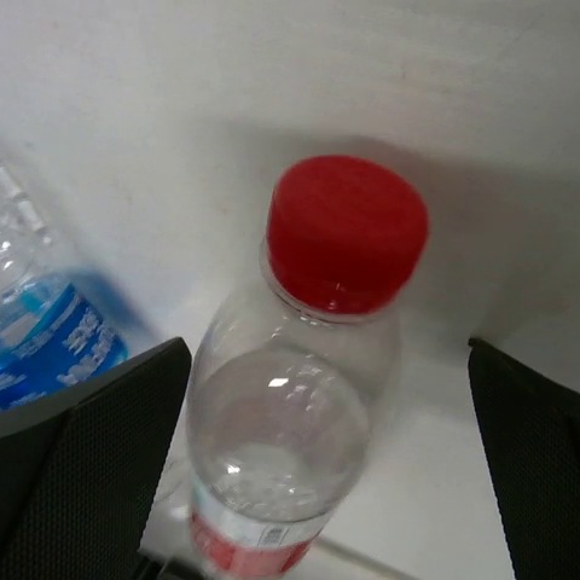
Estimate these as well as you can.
Suppose a check flags an error unless the blue-labelled bottle at (36, 338) sits right of the gripper from the camera's view. Would the check pass? no
Of the blue-labelled bottle at (36, 338) or the red-capped bottle at (285, 417), which would a right-moving sweep hit last? the red-capped bottle
